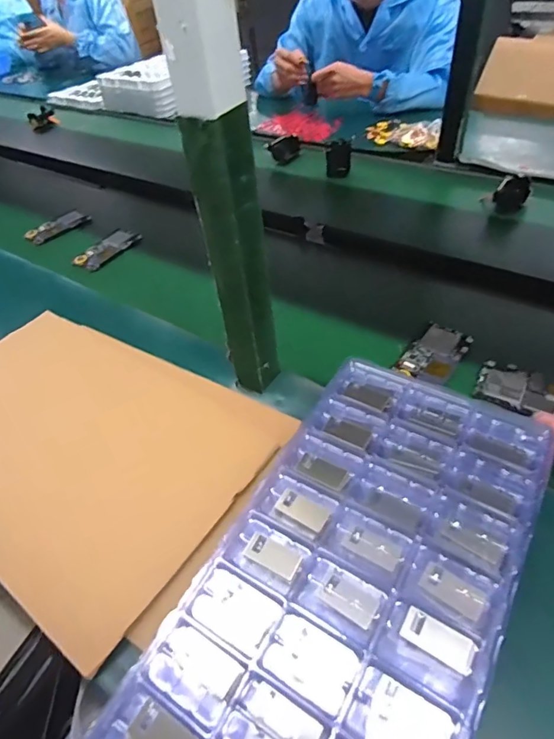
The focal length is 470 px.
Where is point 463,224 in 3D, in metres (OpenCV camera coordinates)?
(0.333, -0.259, 0.838)

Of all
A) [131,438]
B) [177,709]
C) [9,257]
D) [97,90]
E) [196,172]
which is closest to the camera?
[177,709]

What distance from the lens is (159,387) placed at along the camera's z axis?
0.59 m

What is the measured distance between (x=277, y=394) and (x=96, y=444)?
0.723 feet

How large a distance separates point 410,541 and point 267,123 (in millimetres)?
1133

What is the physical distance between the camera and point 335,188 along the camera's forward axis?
964mm

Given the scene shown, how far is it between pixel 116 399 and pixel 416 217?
637 mm

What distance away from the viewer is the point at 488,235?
821 mm

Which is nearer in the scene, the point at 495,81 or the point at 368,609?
the point at 368,609

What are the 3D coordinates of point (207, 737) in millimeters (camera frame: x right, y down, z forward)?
(-44, 231, 296)

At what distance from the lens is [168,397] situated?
23.03 inches

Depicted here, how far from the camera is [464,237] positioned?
842 mm

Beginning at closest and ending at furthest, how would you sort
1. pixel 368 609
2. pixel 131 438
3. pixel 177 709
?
pixel 177 709 → pixel 368 609 → pixel 131 438

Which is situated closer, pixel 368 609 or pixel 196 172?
pixel 368 609

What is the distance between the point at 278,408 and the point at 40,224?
0.70 m

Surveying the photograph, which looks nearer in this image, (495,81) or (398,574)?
(398,574)

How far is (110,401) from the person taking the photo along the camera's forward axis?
0.59 metres

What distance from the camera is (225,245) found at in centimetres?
43.0

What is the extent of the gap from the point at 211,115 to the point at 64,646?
0.44 m

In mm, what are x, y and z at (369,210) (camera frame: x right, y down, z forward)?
(183, -313, 928)

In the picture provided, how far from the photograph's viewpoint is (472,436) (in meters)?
0.43

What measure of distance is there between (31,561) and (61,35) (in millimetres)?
1909

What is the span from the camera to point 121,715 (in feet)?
1.02
